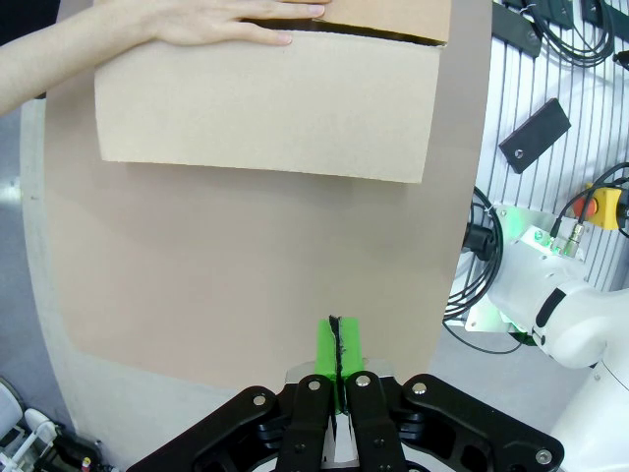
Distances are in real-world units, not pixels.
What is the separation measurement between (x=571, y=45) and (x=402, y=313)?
0.578 metres

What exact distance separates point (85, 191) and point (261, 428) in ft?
1.331

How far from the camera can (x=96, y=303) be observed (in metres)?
0.413

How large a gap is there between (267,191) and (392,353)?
0.276 metres

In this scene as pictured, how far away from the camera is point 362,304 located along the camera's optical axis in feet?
1.468

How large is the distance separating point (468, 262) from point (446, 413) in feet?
1.777

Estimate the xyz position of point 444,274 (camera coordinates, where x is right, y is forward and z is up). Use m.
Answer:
(0.183, 0.450, -0.042)

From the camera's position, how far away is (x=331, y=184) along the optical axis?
1.339 ft

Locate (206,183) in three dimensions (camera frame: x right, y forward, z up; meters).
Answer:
(-0.115, 0.395, 0.069)

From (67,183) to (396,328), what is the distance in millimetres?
472

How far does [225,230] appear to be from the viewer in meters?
0.409

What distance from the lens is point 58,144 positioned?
14.28 inches

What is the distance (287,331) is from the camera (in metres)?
0.445

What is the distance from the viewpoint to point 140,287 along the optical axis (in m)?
0.414

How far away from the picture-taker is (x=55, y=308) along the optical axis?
1268 millimetres

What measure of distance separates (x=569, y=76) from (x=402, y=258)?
504mm

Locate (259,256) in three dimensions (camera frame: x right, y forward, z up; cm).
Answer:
(-5.6, 42.0, -1.5)

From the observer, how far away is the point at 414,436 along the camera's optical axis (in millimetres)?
97
